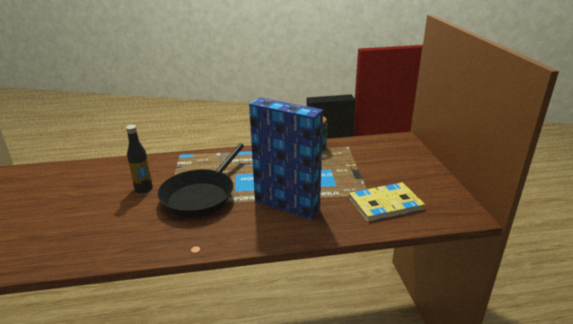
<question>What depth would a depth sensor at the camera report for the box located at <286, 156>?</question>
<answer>Approximately 1.26 metres.</answer>
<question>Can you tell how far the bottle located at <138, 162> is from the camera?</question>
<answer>Around 1.40 metres.</answer>
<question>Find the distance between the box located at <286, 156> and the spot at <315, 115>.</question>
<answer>I get 0.16 metres.</answer>
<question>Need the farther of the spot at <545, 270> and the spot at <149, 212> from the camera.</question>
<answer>It would be the spot at <545, 270>.</answer>
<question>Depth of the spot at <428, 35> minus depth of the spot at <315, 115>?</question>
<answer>Around 0.46 metres, I think.</answer>
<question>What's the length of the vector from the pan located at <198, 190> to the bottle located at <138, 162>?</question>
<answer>Roughly 0.21 metres.</answer>
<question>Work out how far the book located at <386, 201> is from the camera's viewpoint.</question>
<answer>It's roughly 1.36 metres from the lens.</answer>
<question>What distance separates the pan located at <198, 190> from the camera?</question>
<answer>The depth is 1.46 metres.</answer>
